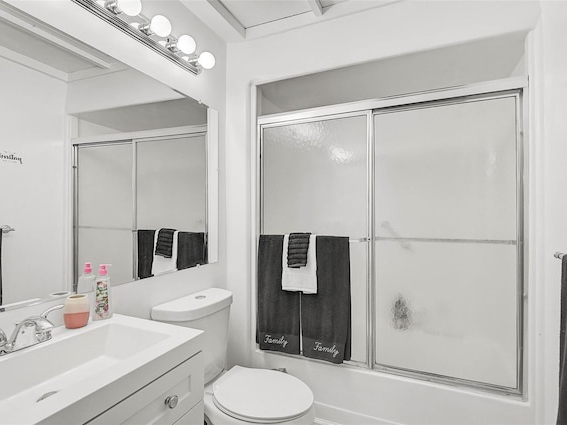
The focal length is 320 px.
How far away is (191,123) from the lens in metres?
1.86

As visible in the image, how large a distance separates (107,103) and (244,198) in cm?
92

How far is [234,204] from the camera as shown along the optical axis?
6.93ft

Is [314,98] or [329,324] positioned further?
[314,98]

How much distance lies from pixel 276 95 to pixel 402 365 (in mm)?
1963

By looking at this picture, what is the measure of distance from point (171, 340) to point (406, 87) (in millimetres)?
2060

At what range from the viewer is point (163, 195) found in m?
1.69

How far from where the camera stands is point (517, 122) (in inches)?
58.0

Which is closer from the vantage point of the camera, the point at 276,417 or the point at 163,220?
the point at 276,417

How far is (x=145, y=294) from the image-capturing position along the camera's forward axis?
156 centimetres

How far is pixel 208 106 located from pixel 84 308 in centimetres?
128

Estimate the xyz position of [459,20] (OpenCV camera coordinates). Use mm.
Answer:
(867, -945, 1534)

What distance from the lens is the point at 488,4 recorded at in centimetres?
147

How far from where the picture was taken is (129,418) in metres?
0.90

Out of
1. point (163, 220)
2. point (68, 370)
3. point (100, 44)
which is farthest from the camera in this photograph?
point (163, 220)

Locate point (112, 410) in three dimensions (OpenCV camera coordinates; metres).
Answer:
(-0.44, 0.51, 0.85)

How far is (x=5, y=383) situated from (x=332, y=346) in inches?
55.3

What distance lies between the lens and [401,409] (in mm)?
1670

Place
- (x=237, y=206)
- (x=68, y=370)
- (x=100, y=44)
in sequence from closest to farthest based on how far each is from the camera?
(x=68, y=370) → (x=100, y=44) → (x=237, y=206)

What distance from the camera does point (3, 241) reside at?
3.55ft

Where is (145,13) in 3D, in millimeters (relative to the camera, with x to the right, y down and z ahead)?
(-662, -960, 1574)

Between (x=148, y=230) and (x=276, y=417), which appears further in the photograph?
(x=148, y=230)

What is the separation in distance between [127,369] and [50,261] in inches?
22.9
